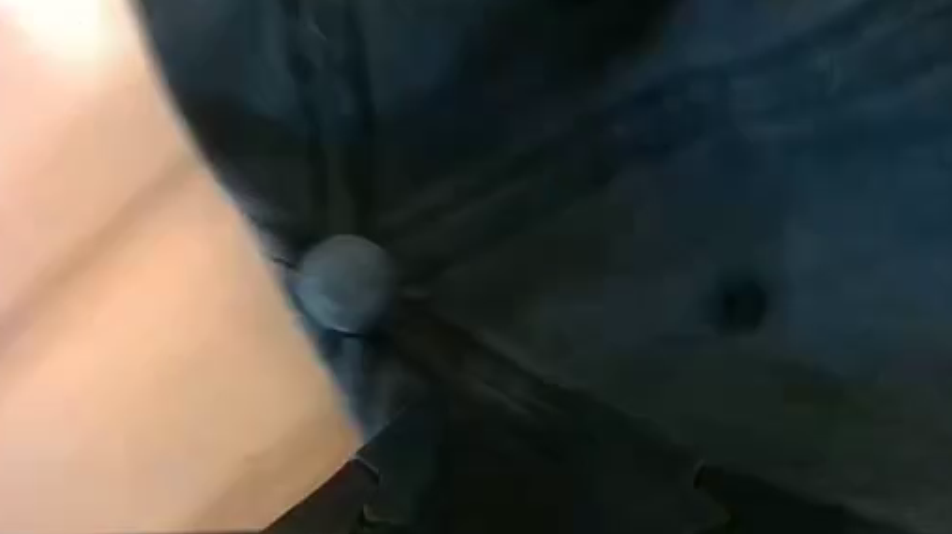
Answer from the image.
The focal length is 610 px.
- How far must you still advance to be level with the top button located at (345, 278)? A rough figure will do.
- Roughly 0.02 metres ahead of the tips.
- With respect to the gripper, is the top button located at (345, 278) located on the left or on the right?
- Left, that's it.
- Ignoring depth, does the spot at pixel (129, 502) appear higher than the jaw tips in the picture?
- No.
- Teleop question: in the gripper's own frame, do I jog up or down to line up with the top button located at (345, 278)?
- The gripper should go up.
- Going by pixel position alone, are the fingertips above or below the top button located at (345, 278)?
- In the image, the fingertips are below the top button located at (345, 278).
